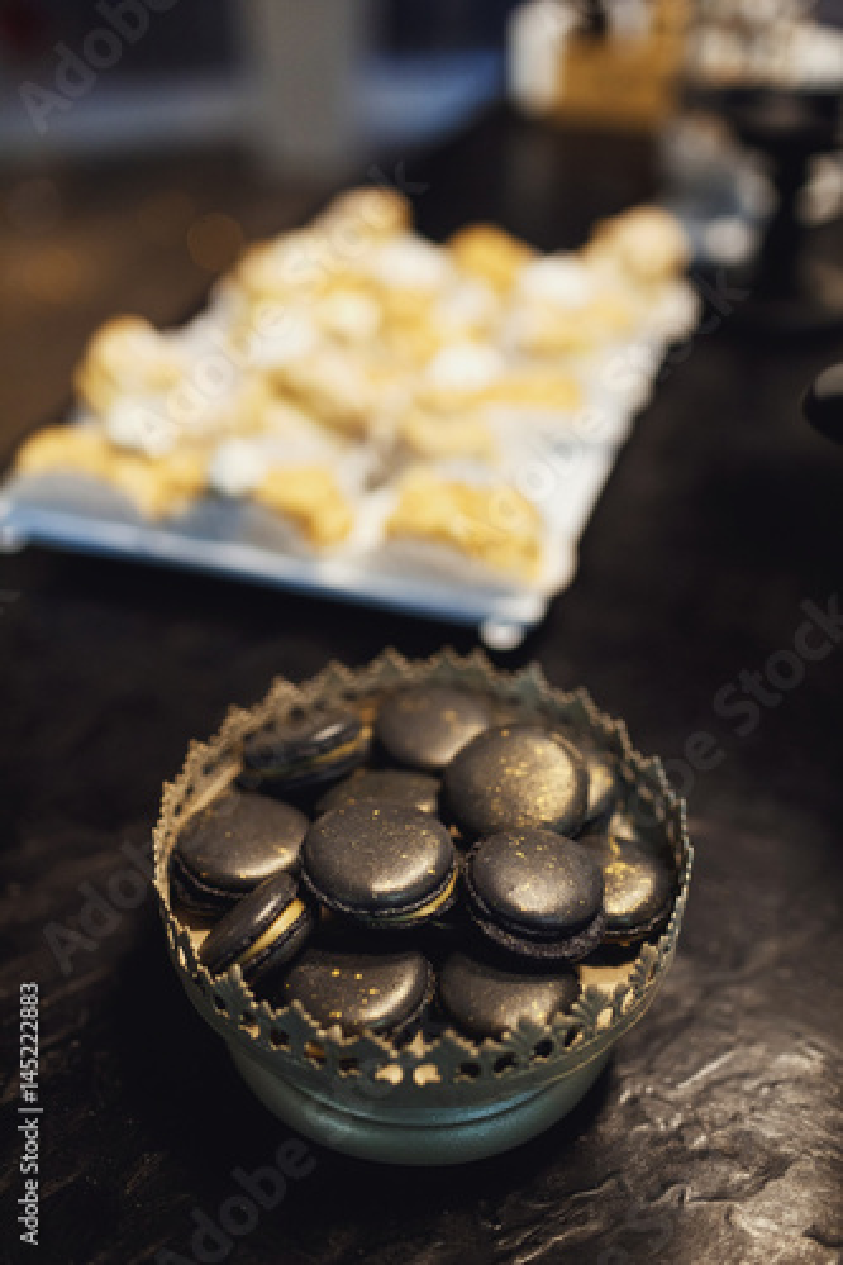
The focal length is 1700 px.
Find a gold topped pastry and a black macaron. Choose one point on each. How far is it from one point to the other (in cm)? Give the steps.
Gold topped pastry: at (115, 469), depth ≈ 72.3 cm
Black macaron: at (358, 987), depth ≈ 47.2 cm
Difference in the image plane ≈ 20.3 cm
Depth difference = 72.3 - 47.2 = 25.1 cm
Distance = sqrt(difference in the image plane^2 + depth difference^2) = sqrt(20.3^2 + 25.1^2) = 32.3 cm
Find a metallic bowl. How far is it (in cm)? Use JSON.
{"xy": [449, 1066], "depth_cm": 45.3}
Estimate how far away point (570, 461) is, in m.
0.786
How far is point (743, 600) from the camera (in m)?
0.724
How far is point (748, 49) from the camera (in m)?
1.056
